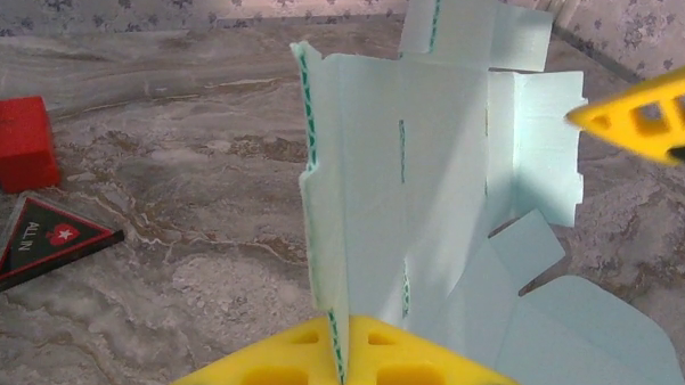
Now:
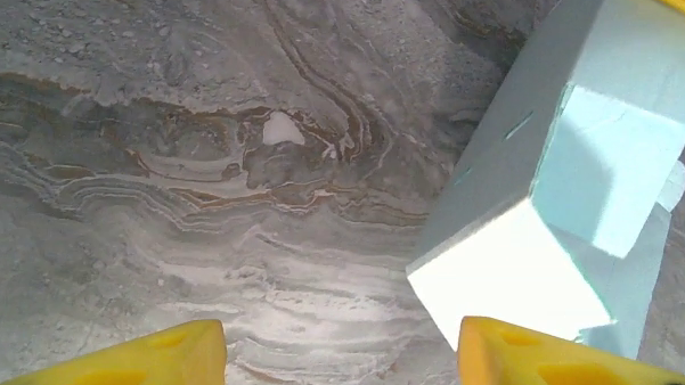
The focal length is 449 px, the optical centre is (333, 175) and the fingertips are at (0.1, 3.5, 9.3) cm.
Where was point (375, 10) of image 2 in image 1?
[240, 314]
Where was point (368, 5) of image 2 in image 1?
[231, 311]
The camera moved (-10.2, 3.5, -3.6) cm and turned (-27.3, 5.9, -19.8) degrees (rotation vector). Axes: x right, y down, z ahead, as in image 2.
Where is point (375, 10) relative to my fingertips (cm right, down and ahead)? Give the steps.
In image 1: (240, 314)
Lens distortion: small
Corrected for the turn = (240, 314) rotated by (27.3, -5.9, 19.8) degrees = (187, 51)
Parallax in x = 187 − 375 = -188 px
Pixels from centre = 187 − 333 = -146 px
Depth = (focal length × move right − pixels from centre × move ahead) / parallax = (449 × (-10.2) − (-146) × (-3.6)) / (-188) = (-4579.8 − 525.6) / (-188) = -5105.4 / (-188) = 27.2 cm
Right of the camera = (x − centre x) × depth / focal length = (375 − 333) × 27.2 / 449 = 2.5 cm
Down from the camera = (y − centre y) × depth / focal length = (10 − 175) × 27.2 / 449 = -10.0 cm
From the fingertips = (right, down, depth) − fingertips = (2.5, -10.0, 27.2) − (0.1, 3.5, 9.3) = (2.4, -13.5, 17.9) cm
Would the fingertips close on that exact spot? no
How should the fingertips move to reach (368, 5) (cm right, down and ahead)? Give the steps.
In image 1: (231, 311)
Lens distortion: small
Corrected for the turn = (231, 311) rotated by (27.3, -5.9, 19.8) degrees = (178, 45)
Parallax in x = 178 − 368 = -190 px
Pixels from centre = 178 − 333 = -155 px
Depth = (focal length × move right − pixels from centre × move ahead) / parallax = (449 × (-10.2) − (-155) × (-3.6)) / (-190) = (-4579.8 − 558) / (-190) = -5137.8 / (-190) = 27.0 cm
Right of the camera = (x − centre x) × depth / focal length = (368 − 333) × 27.0 / 449 = 2.1 cm
Down from the camera = (y − centre y) × depth / focal length = (5 − 175) × 27.0 / 449 = -10.2 cm
From the fingertips = (right, down, depth) − fingertips = (2.1, -10.2, 27.0) − (0.1, 3.5, 9.3) = (2.0, -13.7, 17.7) cm
Would the fingertips close on that exact spot? no
